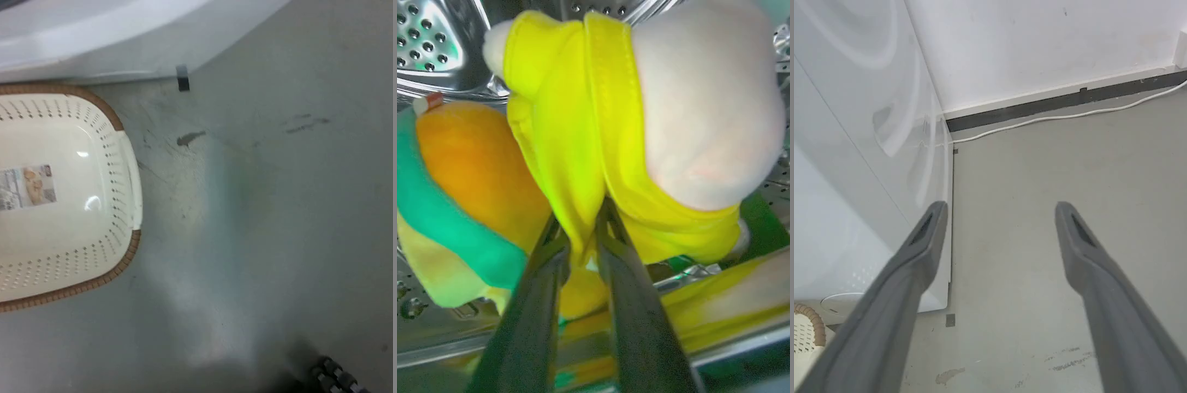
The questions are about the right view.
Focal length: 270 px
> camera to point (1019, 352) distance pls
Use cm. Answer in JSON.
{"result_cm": 40.6}
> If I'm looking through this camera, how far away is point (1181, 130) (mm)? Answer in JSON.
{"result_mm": 633}
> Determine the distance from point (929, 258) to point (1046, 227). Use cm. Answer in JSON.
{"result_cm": 47.4}
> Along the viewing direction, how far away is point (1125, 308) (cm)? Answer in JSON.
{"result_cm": 6.7}
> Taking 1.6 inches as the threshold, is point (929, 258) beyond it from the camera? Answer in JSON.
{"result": true}
